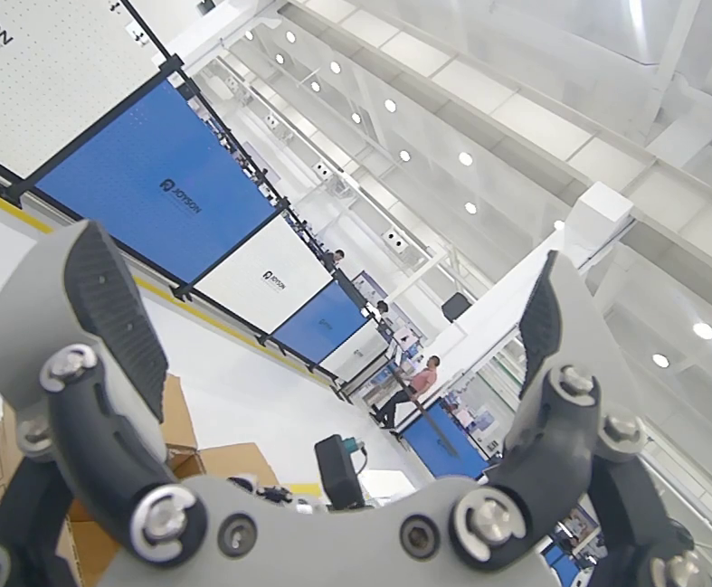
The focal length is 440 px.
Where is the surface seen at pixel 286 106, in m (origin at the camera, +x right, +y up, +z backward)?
(-1.940, 5.281, -11.559)

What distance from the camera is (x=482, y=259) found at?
34.744 ft

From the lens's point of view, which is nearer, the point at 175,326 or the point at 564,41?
the point at 175,326

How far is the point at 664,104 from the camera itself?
7327 mm

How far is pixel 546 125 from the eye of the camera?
818.9 cm

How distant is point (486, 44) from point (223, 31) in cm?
678.1

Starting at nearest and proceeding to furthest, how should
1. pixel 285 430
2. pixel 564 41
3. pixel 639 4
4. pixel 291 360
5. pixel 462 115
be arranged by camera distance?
1. pixel 285 430
2. pixel 291 360
3. pixel 639 4
4. pixel 564 41
5. pixel 462 115

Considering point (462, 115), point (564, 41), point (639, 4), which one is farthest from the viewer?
point (462, 115)

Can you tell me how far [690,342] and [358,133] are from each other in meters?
8.774

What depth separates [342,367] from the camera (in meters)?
6.607

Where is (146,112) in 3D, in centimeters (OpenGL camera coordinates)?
(-119.3, 102.0, -225.7)

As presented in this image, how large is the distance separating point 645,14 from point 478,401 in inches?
308.26

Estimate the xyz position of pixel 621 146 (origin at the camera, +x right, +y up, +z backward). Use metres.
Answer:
(4.792, 2.640, -7.669)

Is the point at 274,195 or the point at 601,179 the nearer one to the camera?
the point at 274,195

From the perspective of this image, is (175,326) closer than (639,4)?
Yes

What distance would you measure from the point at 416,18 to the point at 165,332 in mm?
10027

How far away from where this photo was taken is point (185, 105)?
7.733 feet

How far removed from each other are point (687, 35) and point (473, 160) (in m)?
4.445

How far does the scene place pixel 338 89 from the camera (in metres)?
11.135

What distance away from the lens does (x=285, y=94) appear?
11.652m

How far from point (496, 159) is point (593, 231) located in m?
2.586

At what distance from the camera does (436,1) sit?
8885mm

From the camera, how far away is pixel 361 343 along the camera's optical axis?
6.444 m
